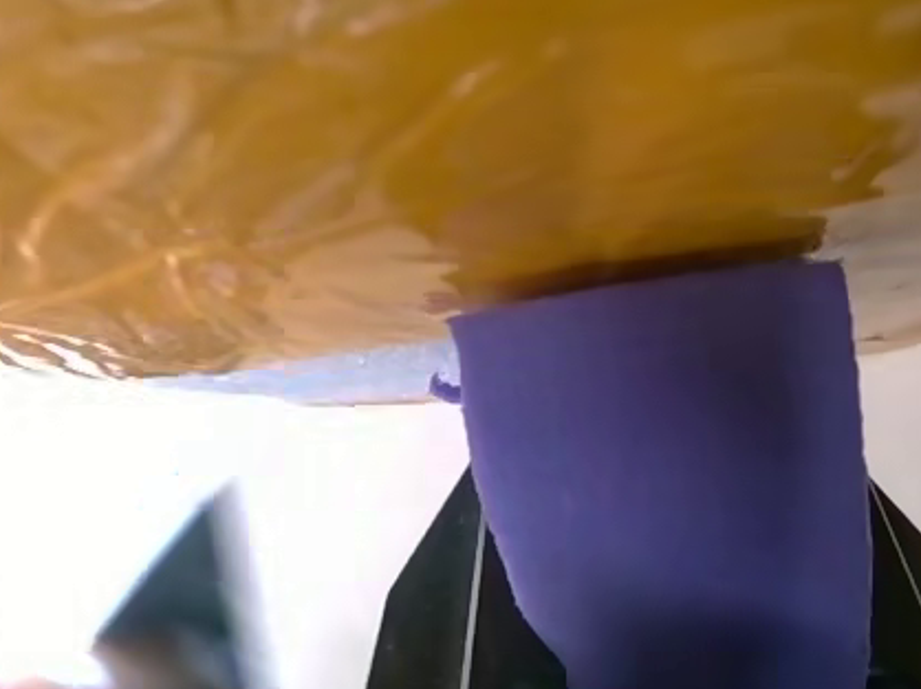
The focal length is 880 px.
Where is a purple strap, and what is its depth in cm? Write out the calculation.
Location: (666, 423)
Opposite edges: (516, 598), (868, 550)
Apparent span = sqrt((868 - 516)^2 + (598 - 550)^2) = 355 px
True span: about 2.5 cm
Depth = focal length * true span / apparent span = 880 * 2.5 / 355 = 6.2 cm
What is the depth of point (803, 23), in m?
0.043
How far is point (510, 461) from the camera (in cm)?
6.0
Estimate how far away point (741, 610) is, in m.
0.059
